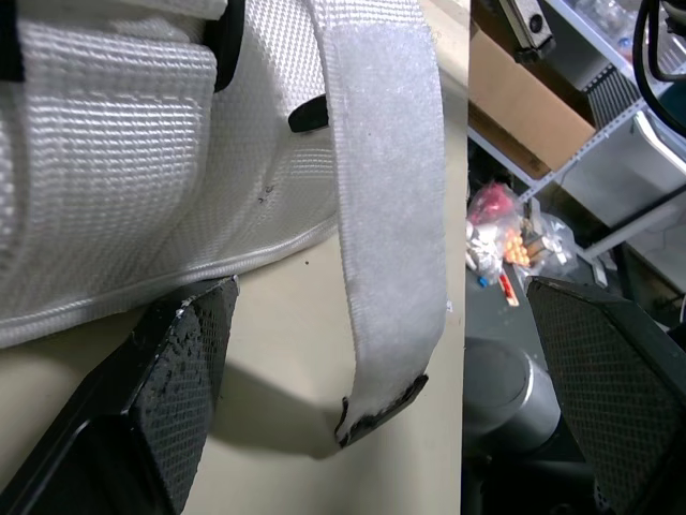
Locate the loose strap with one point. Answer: <386, 193>
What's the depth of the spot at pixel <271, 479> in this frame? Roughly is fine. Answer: 9 cm.
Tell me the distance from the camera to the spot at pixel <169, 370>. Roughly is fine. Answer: 7 cm.
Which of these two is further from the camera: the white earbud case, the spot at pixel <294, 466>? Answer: White earbud case not visible.
